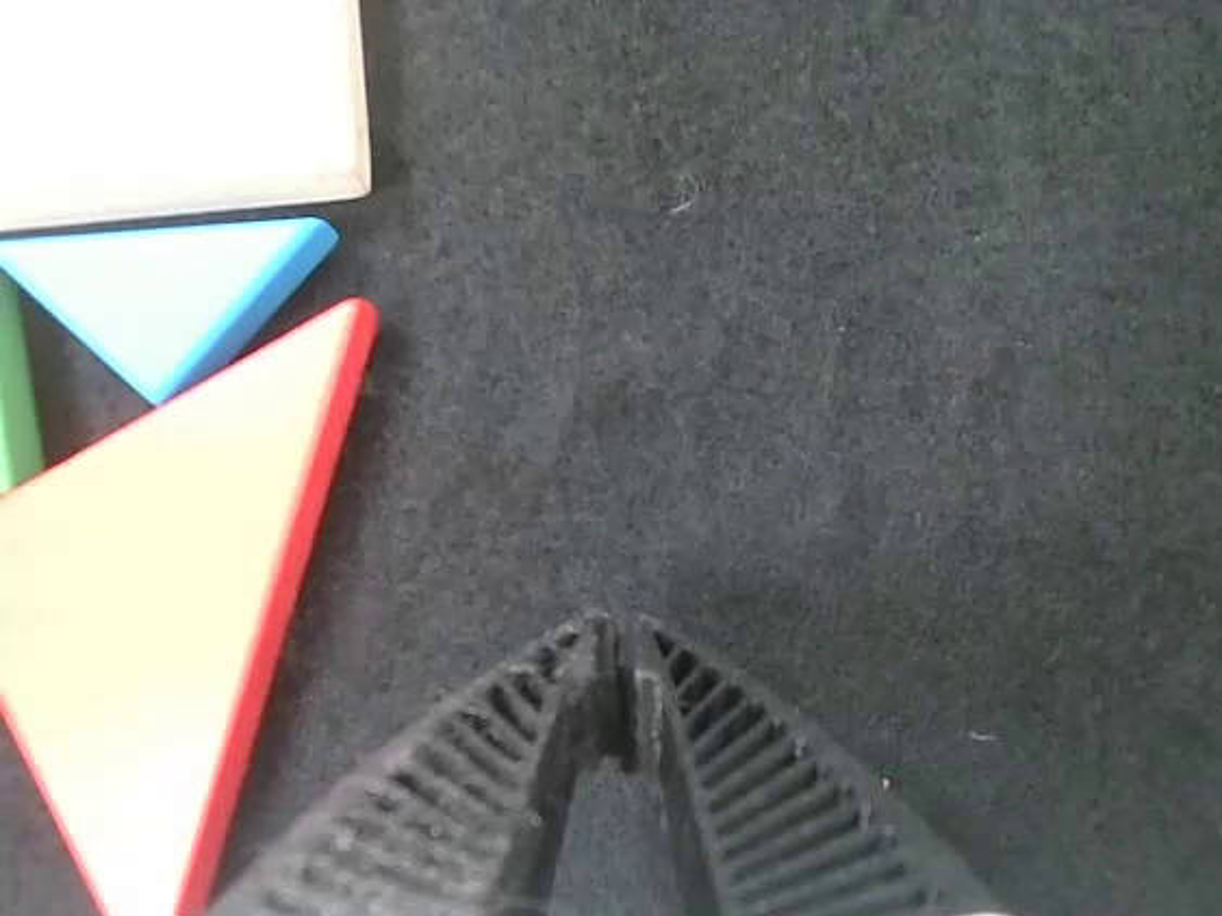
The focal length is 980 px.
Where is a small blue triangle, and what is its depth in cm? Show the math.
Pixel: (163, 296)
Opposite edges: (167, 226), (179, 388)
Size in pixels = √((179 - 167)² + (388 - 226)²) = 162 px
True size ≈ 2.3 cm
Depth = focal length · true size / size in pixels = 980 · 2.3 / 162 = 13.9 cm
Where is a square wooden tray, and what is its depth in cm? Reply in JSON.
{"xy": [174, 109], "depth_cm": 14.1}
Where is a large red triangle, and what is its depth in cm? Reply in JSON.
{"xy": [150, 589], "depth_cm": 13.4}
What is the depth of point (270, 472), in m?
0.135
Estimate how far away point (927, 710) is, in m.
0.134
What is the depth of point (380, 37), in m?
0.143
